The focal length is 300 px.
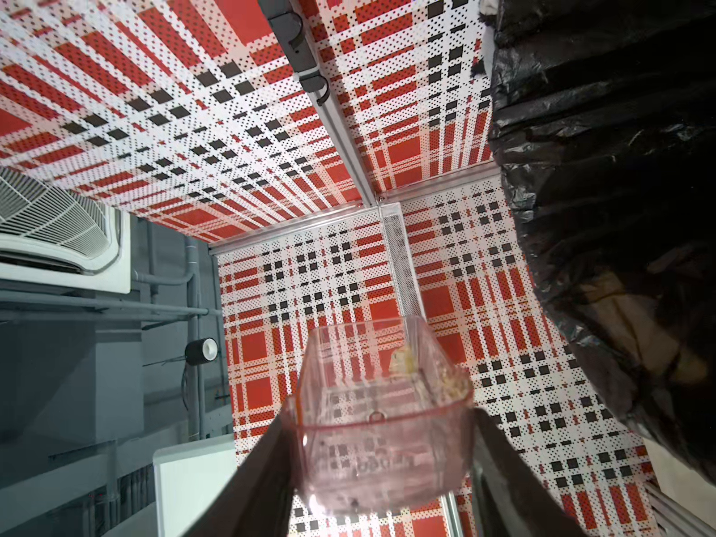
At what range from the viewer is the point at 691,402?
12.0 cm

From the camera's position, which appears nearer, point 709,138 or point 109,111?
point 709,138

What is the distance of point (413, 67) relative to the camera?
465mm

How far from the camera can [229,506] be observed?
0.06 m

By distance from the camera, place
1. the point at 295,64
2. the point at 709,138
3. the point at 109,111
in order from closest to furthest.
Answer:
the point at 709,138 < the point at 295,64 < the point at 109,111

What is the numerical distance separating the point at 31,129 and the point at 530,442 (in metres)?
1.03

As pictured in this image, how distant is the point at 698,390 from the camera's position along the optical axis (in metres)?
0.12

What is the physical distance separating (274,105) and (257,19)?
0.422 feet

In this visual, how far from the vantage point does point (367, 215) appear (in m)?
0.86

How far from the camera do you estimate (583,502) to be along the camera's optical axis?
2.083 feet

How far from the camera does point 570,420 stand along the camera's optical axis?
66.5 cm

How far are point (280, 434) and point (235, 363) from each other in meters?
0.88

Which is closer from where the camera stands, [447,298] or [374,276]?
[447,298]

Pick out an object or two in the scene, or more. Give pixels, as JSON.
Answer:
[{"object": "clear tray", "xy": [383, 394]}]

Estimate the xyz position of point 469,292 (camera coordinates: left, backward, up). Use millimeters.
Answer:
(-292, -762, -57)

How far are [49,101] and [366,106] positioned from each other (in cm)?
42.4

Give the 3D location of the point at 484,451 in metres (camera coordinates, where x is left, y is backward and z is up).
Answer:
(-0.031, -0.071, -0.041)

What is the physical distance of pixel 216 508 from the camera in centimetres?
6.4
